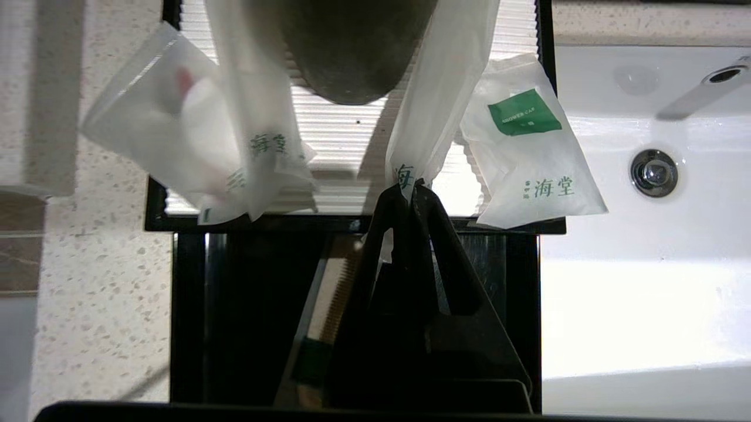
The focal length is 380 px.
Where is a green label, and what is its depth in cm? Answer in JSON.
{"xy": [523, 115], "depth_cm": 19.1}
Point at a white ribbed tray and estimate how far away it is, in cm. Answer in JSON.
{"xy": [345, 130], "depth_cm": 19.8}
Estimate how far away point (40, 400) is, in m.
0.233
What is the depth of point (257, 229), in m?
0.191
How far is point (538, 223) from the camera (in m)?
0.198
